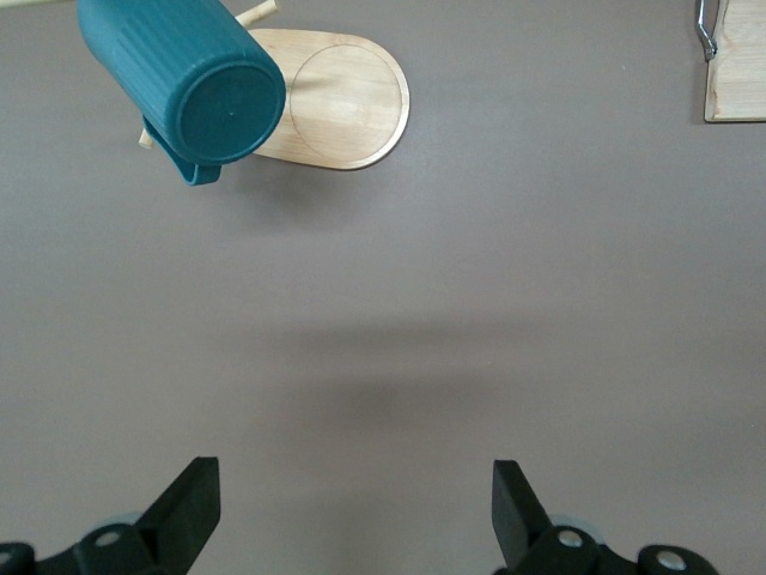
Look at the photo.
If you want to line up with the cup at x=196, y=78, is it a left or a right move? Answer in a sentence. The lateral correction needed for the cup at x=196, y=78 is to the left.
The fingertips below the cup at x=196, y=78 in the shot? Yes.
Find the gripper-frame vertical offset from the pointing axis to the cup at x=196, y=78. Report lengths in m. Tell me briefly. Move 0.164 m up.
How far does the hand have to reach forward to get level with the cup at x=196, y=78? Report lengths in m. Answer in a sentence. Along where the gripper points, the separation between its tips and the cup at x=196, y=78 is 0.083 m.
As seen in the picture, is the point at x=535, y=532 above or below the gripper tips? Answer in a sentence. The point at x=535, y=532 appears below the gripper tips in the picture.
